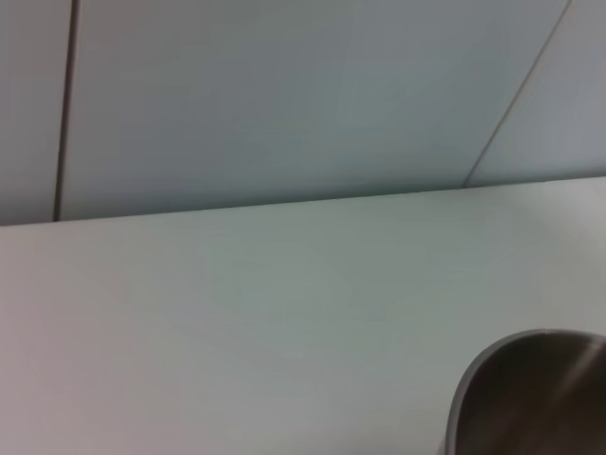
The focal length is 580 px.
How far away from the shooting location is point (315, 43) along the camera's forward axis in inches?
14.74

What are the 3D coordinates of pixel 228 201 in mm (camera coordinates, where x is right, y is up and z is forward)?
(-51, 21, 432)

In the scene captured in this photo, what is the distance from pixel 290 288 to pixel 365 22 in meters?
0.181

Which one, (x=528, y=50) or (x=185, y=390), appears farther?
(x=528, y=50)

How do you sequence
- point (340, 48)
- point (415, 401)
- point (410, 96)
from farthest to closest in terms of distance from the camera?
1. point (410, 96)
2. point (340, 48)
3. point (415, 401)

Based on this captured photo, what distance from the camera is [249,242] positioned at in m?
0.396

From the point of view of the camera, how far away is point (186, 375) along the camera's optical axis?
29.6 cm

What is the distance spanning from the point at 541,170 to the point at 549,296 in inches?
9.17

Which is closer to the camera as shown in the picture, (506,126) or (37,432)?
(37,432)

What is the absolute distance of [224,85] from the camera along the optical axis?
0.363m

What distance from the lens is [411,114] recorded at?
18.36 inches

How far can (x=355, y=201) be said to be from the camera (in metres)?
0.480

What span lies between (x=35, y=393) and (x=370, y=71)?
294 mm

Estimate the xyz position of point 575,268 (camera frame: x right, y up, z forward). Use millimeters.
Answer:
(240, -33, 501)

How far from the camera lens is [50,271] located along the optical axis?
1.064ft

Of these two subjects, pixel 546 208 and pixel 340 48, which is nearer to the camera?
pixel 340 48

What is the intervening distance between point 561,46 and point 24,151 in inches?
17.39

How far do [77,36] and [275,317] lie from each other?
0.618 feet

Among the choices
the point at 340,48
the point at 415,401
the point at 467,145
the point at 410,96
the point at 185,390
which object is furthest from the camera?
the point at 467,145

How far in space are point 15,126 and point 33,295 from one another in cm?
9.2

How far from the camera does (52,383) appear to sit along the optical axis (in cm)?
27.1

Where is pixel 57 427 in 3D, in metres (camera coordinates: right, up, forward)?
(-0.105, -0.086, 0.255)

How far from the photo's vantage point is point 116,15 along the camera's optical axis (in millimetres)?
302
